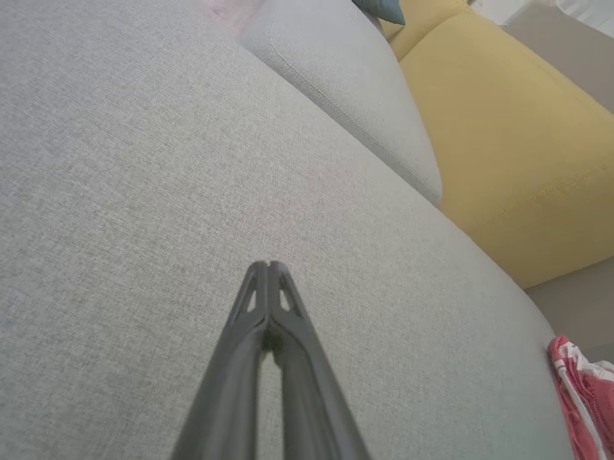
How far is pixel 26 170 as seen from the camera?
0.438 ft

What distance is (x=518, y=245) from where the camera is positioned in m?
0.752

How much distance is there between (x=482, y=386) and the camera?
312mm

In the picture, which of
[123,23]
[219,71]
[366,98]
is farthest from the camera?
[366,98]

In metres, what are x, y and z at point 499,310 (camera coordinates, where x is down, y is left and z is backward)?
(0.108, -0.256, -0.443)

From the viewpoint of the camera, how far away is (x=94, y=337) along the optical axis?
0.407ft

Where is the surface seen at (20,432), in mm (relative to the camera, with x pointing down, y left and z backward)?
(76, 106, -96)

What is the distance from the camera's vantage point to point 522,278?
83.9cm

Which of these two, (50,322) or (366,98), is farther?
(366,98)

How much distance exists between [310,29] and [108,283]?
2.332ft

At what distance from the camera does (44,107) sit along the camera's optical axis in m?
0.155

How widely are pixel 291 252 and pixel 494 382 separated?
0.268 meters

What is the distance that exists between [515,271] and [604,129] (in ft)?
1.129

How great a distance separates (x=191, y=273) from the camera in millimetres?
166

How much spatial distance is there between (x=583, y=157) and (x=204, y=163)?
29.69 inches

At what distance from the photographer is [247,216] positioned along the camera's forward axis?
0.213 metres

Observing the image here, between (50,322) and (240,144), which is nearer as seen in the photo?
(50,322)

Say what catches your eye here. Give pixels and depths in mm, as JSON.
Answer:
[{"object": "garment", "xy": [602, 402], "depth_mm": 428}]
